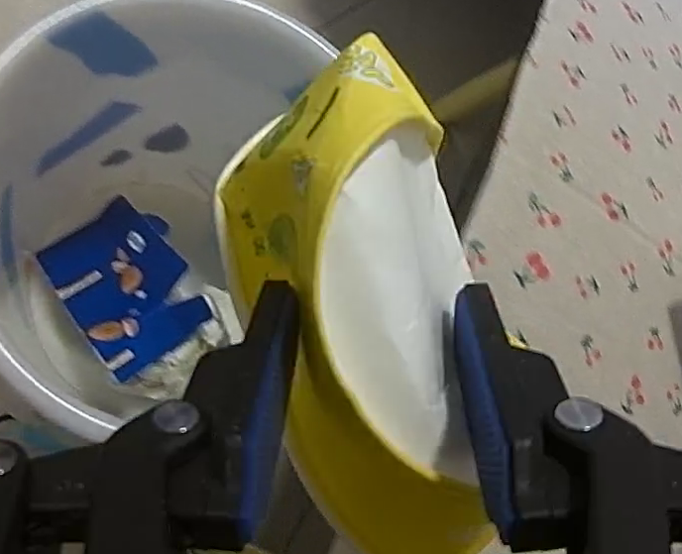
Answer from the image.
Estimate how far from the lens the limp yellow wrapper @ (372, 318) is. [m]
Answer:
~0.105 meters
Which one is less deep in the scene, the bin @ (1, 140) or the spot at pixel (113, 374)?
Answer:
The bin @ (1, 140)
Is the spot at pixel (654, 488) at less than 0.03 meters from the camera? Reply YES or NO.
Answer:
NO
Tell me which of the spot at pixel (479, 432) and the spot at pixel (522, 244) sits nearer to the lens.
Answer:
The spot at pixel (479, 432)
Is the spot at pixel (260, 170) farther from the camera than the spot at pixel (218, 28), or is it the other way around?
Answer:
The spot at pixel (218, 28)
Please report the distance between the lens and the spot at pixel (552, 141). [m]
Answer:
~0.270 meters
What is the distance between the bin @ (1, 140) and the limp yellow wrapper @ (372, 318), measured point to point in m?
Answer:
~0.184 meters
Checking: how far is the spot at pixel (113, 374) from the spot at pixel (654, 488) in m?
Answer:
~0.282 meters
